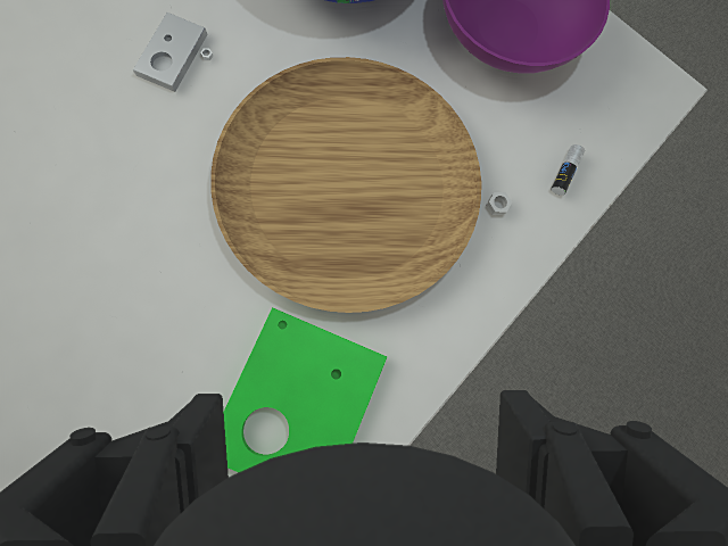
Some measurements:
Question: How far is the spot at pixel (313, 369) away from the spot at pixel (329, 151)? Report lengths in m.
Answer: 0.203 m

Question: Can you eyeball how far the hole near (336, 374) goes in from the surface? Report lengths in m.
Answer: 0.007 m

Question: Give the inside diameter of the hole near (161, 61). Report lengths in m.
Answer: 0.020 m

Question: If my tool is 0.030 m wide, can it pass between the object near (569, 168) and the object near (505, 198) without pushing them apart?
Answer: yes

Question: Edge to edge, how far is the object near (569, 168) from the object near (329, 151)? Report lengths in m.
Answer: 0.073 m

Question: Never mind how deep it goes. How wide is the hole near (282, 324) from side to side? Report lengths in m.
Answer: 0.008 m

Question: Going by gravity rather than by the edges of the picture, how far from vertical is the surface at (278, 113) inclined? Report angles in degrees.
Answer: 70 deg

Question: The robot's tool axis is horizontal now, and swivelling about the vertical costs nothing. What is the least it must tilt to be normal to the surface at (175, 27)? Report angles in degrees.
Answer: 90 deg

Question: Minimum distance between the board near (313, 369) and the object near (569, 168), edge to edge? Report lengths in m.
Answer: 0.227 m

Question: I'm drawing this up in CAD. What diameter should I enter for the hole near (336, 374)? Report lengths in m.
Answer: 0.009 m

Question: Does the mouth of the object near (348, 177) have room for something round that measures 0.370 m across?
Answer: no

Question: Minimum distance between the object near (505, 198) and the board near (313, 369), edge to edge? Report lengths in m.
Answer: 0.168 m

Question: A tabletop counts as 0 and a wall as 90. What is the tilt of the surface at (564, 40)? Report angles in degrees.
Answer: 43 deg

